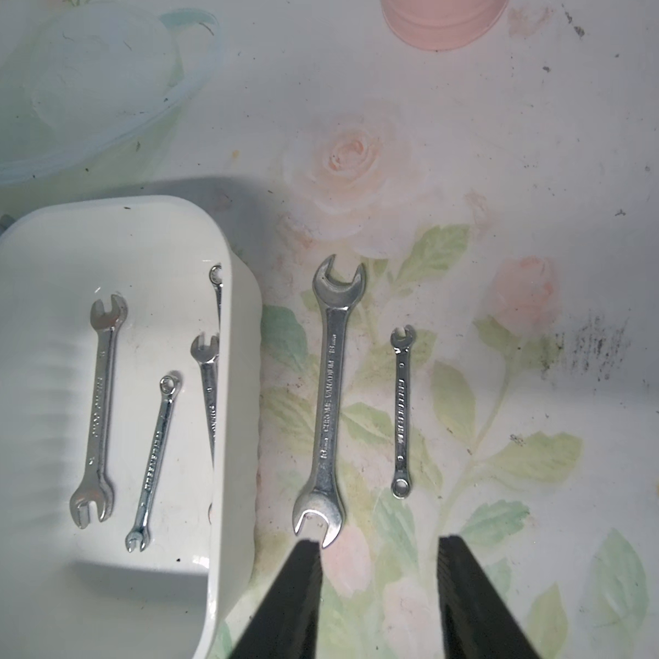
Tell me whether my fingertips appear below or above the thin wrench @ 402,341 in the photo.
below
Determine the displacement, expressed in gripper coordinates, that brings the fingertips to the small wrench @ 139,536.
left by 15.5 cm / down by 13.5 cm / forward by 10.3 cm
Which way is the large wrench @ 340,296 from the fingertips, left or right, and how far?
left by 2.0 cm
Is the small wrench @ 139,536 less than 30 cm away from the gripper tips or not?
yes
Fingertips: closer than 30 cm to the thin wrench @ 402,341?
yes
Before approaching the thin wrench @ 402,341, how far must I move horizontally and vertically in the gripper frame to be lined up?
right by 2.2 cm / down by 2.2 cm
